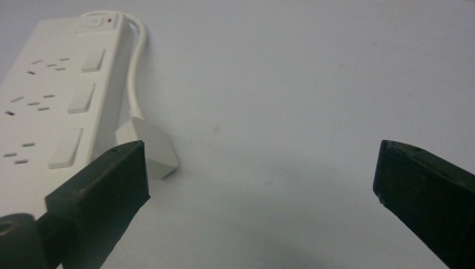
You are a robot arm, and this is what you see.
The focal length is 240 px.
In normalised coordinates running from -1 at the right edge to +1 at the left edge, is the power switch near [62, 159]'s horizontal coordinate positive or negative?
Positive.

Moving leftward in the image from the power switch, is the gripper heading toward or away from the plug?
Away from.

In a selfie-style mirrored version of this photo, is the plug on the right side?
Yes.

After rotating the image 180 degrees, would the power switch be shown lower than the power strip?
No.

